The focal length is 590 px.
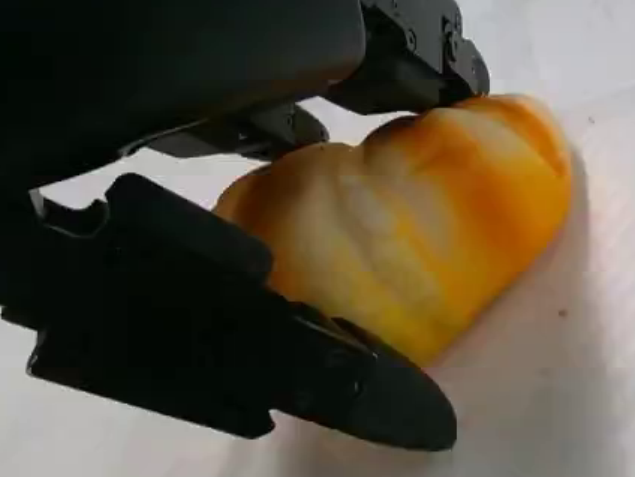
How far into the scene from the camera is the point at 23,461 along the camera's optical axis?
23.9 centimetres

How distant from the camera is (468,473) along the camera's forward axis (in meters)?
0.122

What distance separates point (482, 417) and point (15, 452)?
20.1cm

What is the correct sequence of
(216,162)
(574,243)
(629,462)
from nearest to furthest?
(629,462) < (574,243) < (216,162)

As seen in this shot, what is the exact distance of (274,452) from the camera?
0.159m

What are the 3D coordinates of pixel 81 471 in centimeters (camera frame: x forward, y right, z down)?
(21.0, -8.0, 8.0)

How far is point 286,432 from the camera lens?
162mm

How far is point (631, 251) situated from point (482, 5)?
0.166m

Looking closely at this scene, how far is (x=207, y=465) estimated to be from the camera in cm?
17.3

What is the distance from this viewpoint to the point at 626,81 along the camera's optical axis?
16.9cm

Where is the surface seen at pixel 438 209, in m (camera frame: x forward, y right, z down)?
(0.126, 0.026, -0.006)

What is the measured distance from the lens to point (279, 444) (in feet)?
0.529

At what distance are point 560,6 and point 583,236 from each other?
11.9cm

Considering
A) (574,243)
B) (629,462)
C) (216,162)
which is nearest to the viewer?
(629,462)

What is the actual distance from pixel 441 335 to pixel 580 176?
0.212 ft

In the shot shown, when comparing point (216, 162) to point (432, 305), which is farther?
point (216, 162)

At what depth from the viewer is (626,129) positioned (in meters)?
0.157

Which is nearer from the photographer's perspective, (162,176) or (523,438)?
(523,438)

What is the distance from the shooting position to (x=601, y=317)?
0.126 metres

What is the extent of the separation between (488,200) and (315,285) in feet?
0.141

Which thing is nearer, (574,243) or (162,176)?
(574,243)

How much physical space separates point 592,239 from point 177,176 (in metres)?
0.254

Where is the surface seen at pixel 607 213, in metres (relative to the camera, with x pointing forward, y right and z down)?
(0.143, 0.073, -0.006)
